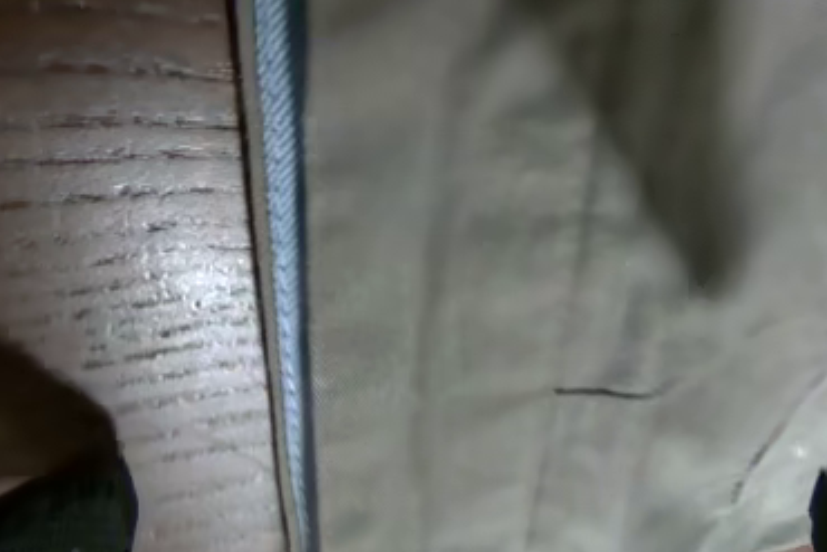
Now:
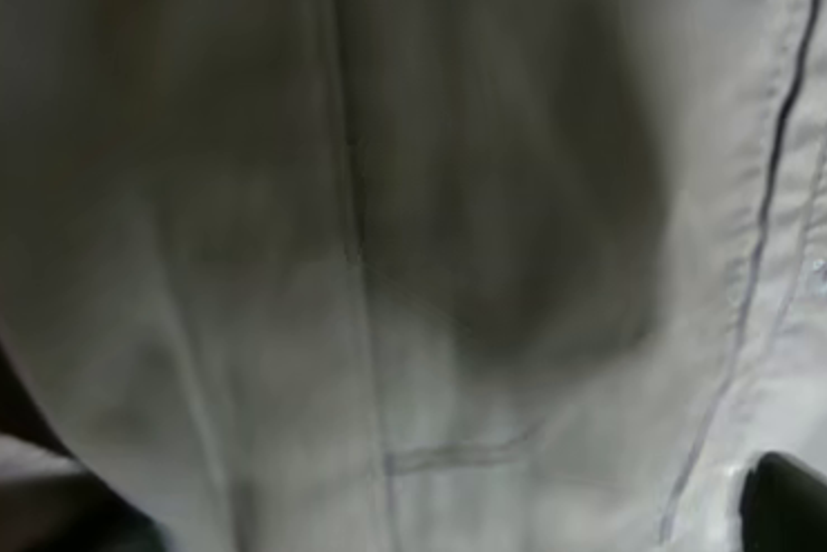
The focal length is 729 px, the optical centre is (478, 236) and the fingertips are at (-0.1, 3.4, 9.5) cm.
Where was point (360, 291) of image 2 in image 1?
[572, 271]
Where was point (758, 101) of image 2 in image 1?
out of view
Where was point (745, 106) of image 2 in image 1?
out of view
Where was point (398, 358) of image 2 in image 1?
[585, 319]
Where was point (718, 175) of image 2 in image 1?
out of view
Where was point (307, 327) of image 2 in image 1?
[527, 290]
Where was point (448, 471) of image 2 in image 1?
[598, 399]
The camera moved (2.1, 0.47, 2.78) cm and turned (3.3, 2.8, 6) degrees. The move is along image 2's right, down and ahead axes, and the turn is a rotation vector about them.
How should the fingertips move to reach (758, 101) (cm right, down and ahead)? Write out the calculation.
In image 1: out of view, so can't triangulate
Depth by eye ≈ 10.2 cm
Right of the camera = (x - centre x) × depth / focal length = (758 - 478) × 10.2 / 729 = 3.9 cm
Down from the camera = (y - centre y) × depth / focal length = (101 - 236) × 10.2 / 729 = -1.9 cm
Offset = (right, down, depth) - fingertips = (3.9, -1.9, 10.2) - (-0.1, 3.4, 9.5) = (4.0, -5.3, 0.7) cm
Would closing now pinch that exact spot? no
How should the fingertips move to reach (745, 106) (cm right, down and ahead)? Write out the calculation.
In image 1: out of view, so can't triangulate
Depth by eye ≈ 10.1 cm
Right of the camera = (x - centre x) × depth / focal length = (745 - 478) × 10.1 / 729 = 3.7 cm
Down from the camera = (y - centre y) × depth / focal length = (106 - 236) × 10.1 / 729 = -1.8 cm
Offset = (right, down, depth) - fingertips = (3.7, -1.8, 10.1) - (-0.1, 3.4, 9.5) = (3.8, -5.2, 0.6) cm
Would closing now pinch that exact spot? no
